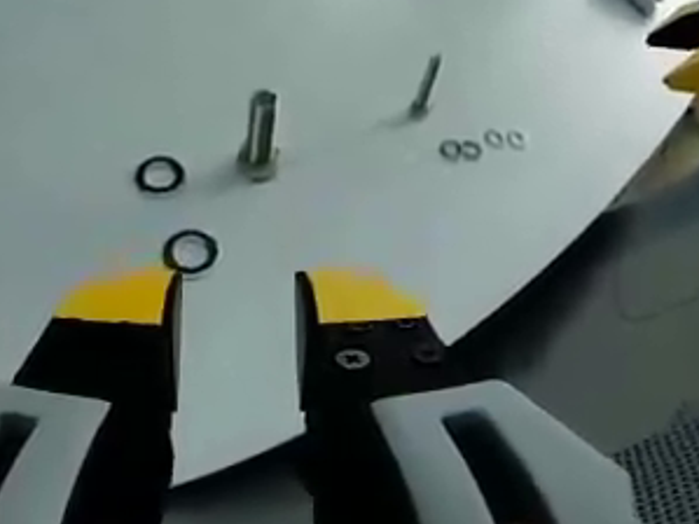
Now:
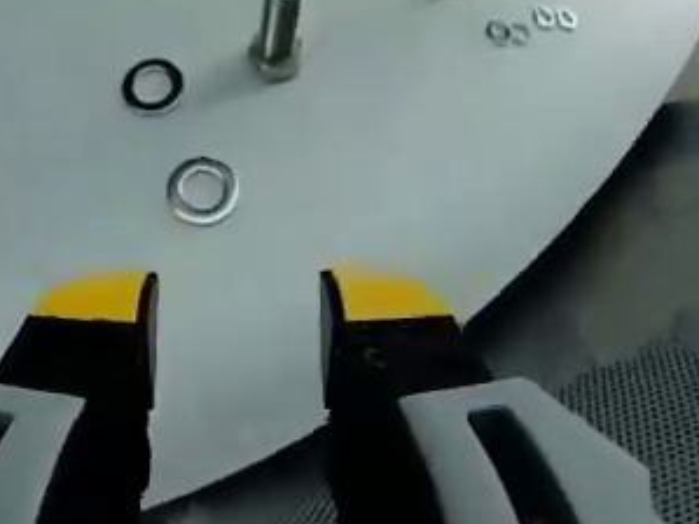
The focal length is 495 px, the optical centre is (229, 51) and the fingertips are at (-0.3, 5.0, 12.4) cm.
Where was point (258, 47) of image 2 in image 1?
[245, 153]
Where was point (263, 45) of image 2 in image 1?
[249, 151]
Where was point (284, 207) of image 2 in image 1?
[258, 272]
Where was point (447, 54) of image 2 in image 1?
[405, 168]
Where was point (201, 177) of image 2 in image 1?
[190, 245]
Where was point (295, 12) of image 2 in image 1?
[271, 121]
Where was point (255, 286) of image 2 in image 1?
[228, 328]
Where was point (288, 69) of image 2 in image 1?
[268, 171]
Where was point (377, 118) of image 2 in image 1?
[339, 211]
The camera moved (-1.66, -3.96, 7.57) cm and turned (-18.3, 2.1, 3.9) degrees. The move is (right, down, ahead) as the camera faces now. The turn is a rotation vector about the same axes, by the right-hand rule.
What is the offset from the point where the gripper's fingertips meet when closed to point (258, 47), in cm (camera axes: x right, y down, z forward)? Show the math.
Same point in image 1: (245, 153)
Lens distortion: small
Corrected for the turn = (245, 153) rotated by (18.3, -2.1, -3.9) degrees = (228, -7)
Shift in y = -7 - 47 = -54 px
Pixels from centre = -7 - 51 = -58 px
Depth = (focal length * move down - pixels from centre * move ahead) / shift = (495 * (-3.96) - (-58) * 7.57) / (-54) = (-1960.2 - (-439.06)) / (-54) = -1521.14 / (-54) = 28.2 cm
Right of the camera = (x - centre x) * depth / focal length = (258 - 229) * 28.2 / 495 = 1.7 cm
Down from the camera = (y - centre y) * depth / focal length = (47 - 51) * 28.2 / 495 = -0.2 cm
From the fingertips = (right, down, depth) - fingertips = (1.7, -0.2, 28.2) - (-0.3, 5.0, 12.4) = (2.0, -5.2, 15.8) cm
Between the fingers? no
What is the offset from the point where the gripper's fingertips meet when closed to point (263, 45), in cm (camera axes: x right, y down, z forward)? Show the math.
Same point in image 1: (249, 151)
Lens distortion: small
Corrected for the turn = (249, 151) rotated by (18.3, -2.1, -3.9) degrees = (232, -10)
Shift in y = -10 - 45 = -55 px
Pixels from centre = -10 - 51 = -61 px
Depth = (focal length * move down - pixels from centre * move ahead) / shift = (495 * (-3.96) - (-61) * 7.57) / (-55) = (-1960.2 - (-461.77)) / (-55) = -1498.43 / (-55) = 27.2 cm
Right of the camera = (x - centre x) * depth / focal length = (263 - 229) * 27.2 / 495 = 1.9 cm
Down from the camera = (y - centre y) * depth / focal length = (45 - 51) * 27.2 / 495 = -0.3 cm
From the fingertips = (right, down, depth) - fingertips = (1.9, -0.3, 27.2) - (-0.3, 5.0, 12.4) = (2.2, -5.3, 14.8) cm
Between the fingers? no
